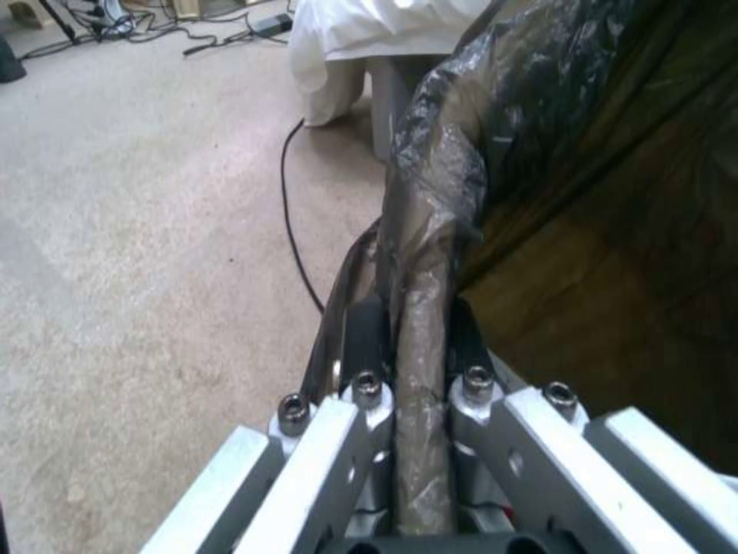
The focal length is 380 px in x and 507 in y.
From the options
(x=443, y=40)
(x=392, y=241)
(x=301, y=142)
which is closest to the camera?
(x=392, y=241)

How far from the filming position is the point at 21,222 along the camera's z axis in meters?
0.698

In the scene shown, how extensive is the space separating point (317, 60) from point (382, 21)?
17.7cm

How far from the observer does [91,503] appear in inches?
15.22

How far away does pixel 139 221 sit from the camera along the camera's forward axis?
0.689 m

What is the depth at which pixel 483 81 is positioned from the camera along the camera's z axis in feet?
0.435

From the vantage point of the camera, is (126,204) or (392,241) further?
(126,204)

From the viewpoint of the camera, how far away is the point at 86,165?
0.822 meters

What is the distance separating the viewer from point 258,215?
2.267 feet

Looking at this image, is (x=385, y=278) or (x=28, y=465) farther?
(x=28, y=465)

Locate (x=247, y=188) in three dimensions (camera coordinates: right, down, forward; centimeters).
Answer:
(-24.0, -13.6, 74.6)

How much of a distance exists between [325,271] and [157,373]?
253 millimetres

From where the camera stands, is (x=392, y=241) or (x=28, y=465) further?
(x=28, y=465)

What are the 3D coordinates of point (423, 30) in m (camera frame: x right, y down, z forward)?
(0.082, -0.285, 0.571)

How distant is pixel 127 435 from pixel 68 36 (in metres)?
1.515

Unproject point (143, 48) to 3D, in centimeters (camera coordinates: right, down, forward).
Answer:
(-79.4, -61.1, 131.0)

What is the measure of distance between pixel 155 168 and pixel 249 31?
752 millimetres

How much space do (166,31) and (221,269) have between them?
119.5 centimetres

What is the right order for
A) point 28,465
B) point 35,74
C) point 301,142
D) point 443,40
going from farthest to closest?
point 35,74 → point 301,142 → point 443,40 → point 28,465

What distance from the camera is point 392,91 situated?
28.33 inches

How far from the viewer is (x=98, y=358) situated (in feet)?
1.647

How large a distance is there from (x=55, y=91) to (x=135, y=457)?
1109 millimetres

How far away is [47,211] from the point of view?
2.353 ft
